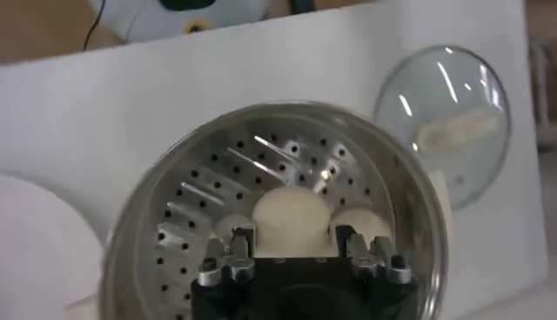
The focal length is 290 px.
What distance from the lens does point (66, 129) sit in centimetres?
37.6

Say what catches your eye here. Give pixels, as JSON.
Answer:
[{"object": "bun", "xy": [365, 225]}, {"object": "steamed baozi", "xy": [291, 213]}]

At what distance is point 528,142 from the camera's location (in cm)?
57.4

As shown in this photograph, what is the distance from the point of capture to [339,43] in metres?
0.459

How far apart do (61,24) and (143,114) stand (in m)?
0.823

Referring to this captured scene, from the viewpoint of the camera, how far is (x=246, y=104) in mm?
431

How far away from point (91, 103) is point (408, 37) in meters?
0.504

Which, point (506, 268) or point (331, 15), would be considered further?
point (506, 268)

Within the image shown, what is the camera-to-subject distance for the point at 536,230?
0.602 metres

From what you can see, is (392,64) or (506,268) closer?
(392,64)

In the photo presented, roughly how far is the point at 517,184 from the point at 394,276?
60.2 centimetres

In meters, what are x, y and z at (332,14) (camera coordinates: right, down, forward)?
(0.082, -0.240, 0.454)

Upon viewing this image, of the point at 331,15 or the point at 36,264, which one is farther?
the point at 331,15

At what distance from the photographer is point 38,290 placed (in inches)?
15.04

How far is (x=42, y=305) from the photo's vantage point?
38.5 centimetres

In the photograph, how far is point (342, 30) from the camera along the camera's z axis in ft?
1.506

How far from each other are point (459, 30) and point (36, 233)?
2.417ft

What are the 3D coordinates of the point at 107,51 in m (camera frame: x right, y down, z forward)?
(-0.233, -0.153, 0.382)
